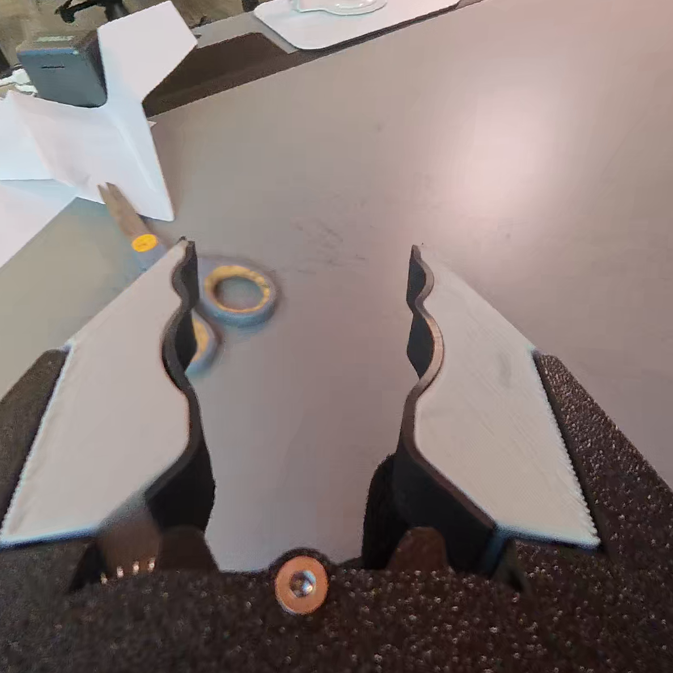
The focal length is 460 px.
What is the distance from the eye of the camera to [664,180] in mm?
334

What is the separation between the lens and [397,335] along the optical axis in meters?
0.27

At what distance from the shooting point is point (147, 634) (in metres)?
0.05

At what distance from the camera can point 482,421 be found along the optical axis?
0.08 m

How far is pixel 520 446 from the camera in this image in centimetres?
7.7

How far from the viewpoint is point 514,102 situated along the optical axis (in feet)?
1.32

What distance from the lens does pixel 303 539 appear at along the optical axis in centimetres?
21.5

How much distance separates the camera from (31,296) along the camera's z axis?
0.30 meters
